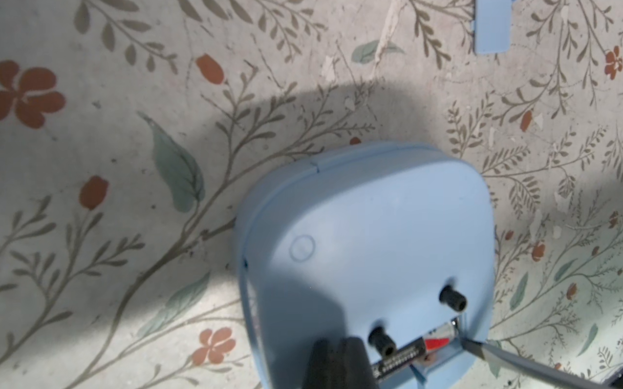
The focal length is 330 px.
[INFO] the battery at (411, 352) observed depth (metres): 0.117
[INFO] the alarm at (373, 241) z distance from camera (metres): 0.095
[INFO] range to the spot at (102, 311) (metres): 0.110
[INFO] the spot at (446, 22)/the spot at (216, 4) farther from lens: spot at (446, 22)
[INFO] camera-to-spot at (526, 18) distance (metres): 0.145
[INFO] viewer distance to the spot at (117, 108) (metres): 0.097
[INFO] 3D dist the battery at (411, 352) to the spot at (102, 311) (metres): 0.102
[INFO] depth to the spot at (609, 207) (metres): 0.210
